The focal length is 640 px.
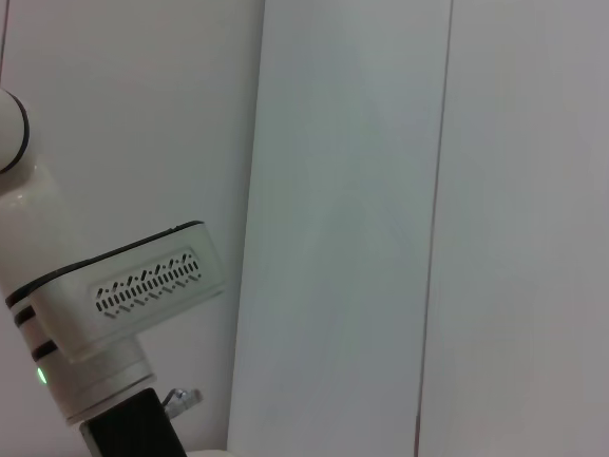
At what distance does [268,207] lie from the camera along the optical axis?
925 millimetres

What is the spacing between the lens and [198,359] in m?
0.96

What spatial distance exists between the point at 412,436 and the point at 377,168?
11.40 inches

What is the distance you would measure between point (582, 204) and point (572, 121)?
0.223 ft

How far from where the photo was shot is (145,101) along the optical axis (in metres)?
0.88

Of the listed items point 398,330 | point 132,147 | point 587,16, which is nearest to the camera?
point 587,16

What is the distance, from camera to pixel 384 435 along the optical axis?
67.9cm

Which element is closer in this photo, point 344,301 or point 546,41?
point 546,41

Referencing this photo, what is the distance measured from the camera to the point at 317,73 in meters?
0.84

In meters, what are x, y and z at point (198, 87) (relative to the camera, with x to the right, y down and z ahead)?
(-0.152, -0.204, 0.923)

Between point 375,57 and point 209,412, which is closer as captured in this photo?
point 375,57

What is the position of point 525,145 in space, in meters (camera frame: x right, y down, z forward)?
(0.191, -0.072, 0.559)

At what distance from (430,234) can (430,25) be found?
21.8 cm

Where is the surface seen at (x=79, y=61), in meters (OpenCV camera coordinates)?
(-0.289, -0.215, 0.828)

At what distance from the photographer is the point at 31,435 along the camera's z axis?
0.83m

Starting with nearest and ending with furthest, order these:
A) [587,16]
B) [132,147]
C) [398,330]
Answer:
[587,16] → [398,330] → [132,147]

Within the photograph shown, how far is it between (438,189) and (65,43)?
508 millimetres

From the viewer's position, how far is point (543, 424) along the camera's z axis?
0.52 meters

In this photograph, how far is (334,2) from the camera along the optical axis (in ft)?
2.67

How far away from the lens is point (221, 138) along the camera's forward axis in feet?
3.12

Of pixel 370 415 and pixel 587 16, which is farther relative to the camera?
pixel 370 415

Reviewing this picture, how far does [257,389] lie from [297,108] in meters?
0.40

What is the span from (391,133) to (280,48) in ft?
0.97
